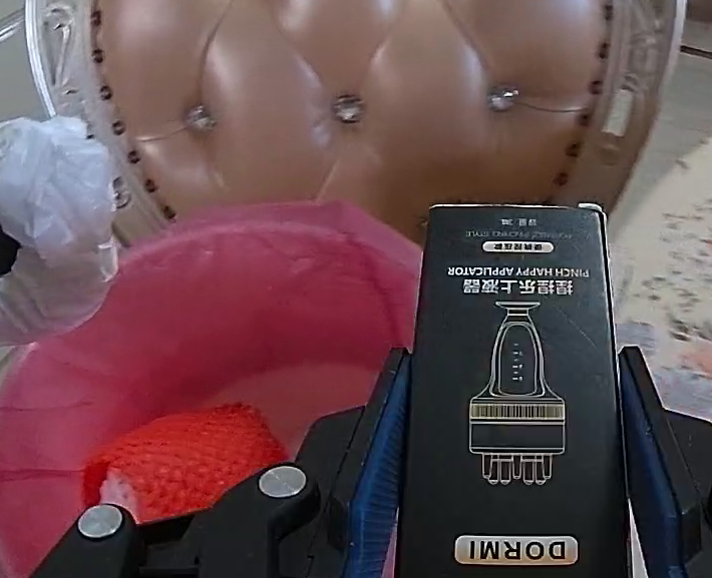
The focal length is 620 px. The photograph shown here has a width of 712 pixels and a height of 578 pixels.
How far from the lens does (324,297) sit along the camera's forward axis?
336 millimetres

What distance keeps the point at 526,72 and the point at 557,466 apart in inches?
16.22

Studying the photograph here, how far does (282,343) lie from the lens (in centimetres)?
38.0

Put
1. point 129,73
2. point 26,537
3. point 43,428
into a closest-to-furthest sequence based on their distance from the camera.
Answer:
point 26,537
point 43,428
point 129,73

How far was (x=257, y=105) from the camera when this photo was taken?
464 millimetres

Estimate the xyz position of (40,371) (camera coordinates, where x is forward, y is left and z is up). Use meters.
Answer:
(0.291, 0.167, -0.046)

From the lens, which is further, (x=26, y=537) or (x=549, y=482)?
(x=26, y=537)

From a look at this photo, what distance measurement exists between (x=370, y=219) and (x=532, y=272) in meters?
0.172

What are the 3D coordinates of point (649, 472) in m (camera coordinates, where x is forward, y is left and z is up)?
(0.080, -0.041, -0.028)

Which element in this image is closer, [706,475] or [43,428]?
[706,475]

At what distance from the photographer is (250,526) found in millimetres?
77

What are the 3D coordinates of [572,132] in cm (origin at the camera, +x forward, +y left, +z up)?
(48.3, -17.9, 13.1)

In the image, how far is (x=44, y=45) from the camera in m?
0.443

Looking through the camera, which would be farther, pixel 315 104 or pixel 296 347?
pixel 315 104

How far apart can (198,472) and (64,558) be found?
0.883 feet

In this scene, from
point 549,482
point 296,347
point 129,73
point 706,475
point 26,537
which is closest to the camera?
point 706,475

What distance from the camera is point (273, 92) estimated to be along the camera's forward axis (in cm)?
45.6

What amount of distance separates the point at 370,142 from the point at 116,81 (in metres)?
0.223

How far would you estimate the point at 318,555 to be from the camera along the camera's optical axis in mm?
75

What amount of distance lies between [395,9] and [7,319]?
348mm

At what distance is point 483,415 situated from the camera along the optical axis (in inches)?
4.15

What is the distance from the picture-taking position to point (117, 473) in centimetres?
30.4

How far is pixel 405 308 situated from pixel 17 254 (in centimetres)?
18.7
